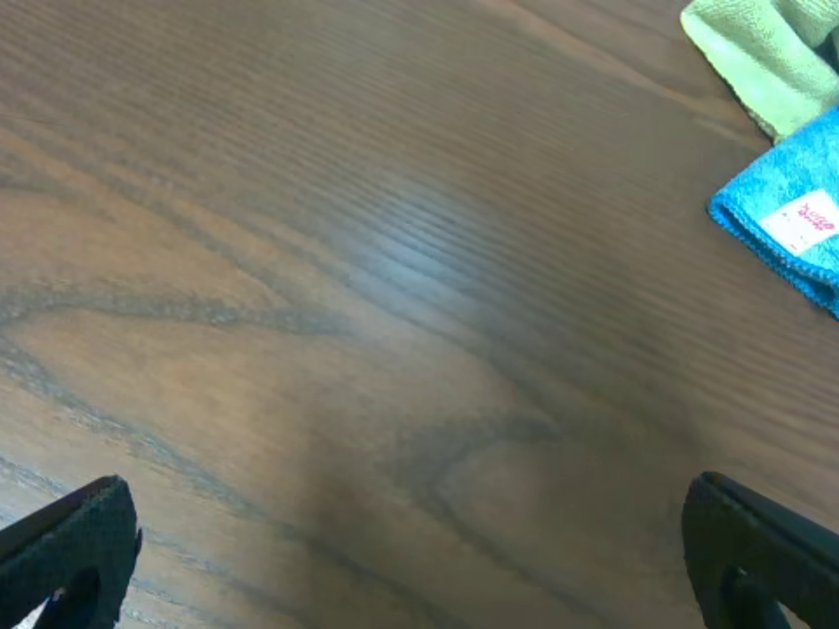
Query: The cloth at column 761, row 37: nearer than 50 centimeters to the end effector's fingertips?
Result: Yes
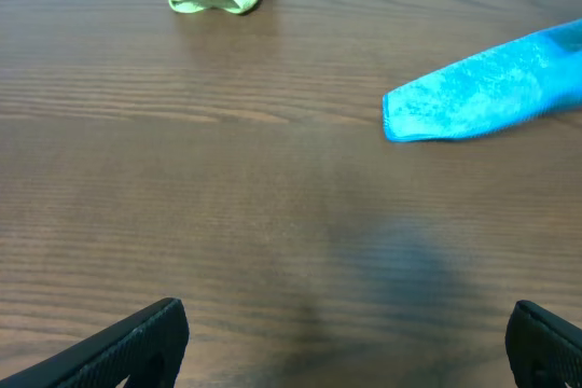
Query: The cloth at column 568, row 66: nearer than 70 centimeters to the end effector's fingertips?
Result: Yes
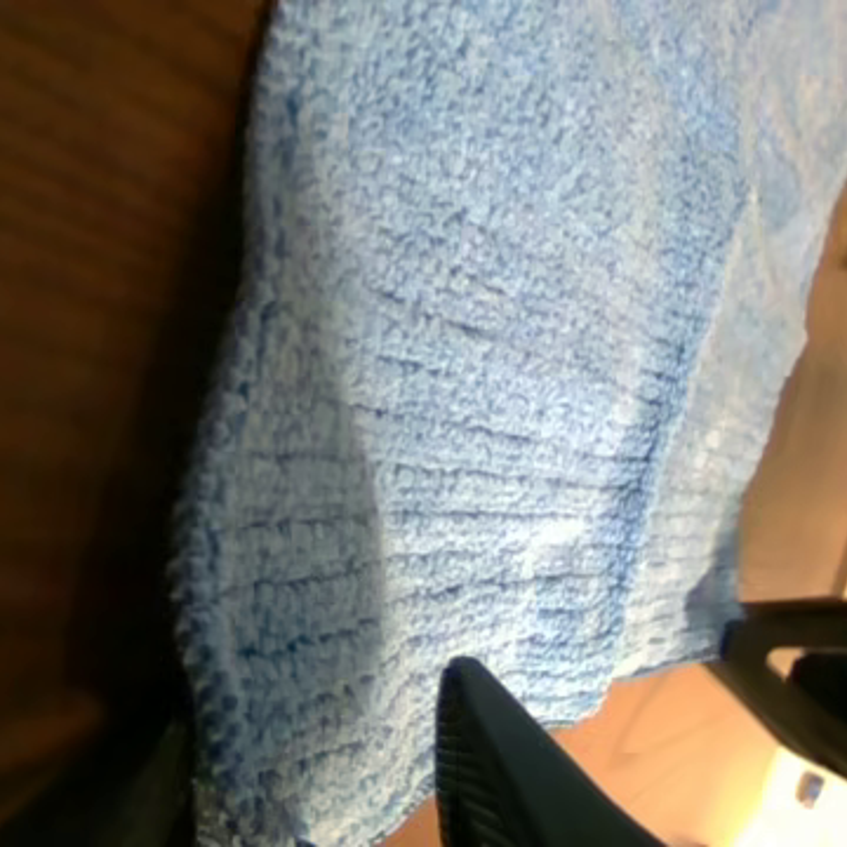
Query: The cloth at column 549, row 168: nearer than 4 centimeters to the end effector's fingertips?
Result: No
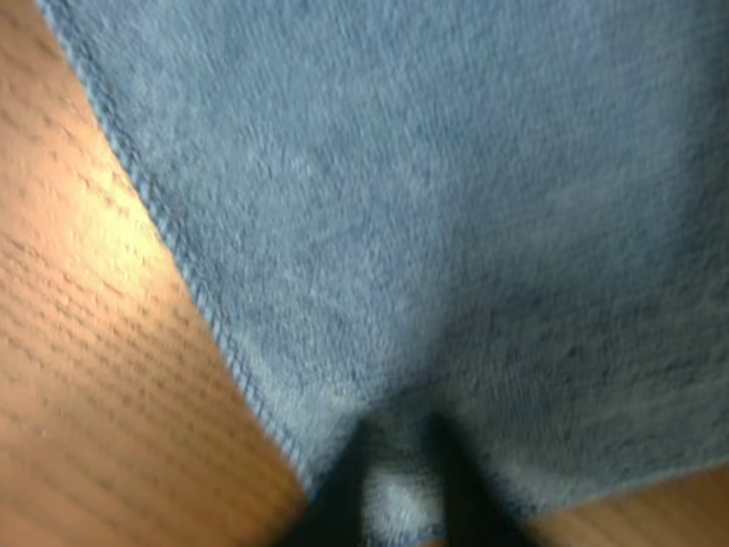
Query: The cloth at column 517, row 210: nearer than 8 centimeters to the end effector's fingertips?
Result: Yes
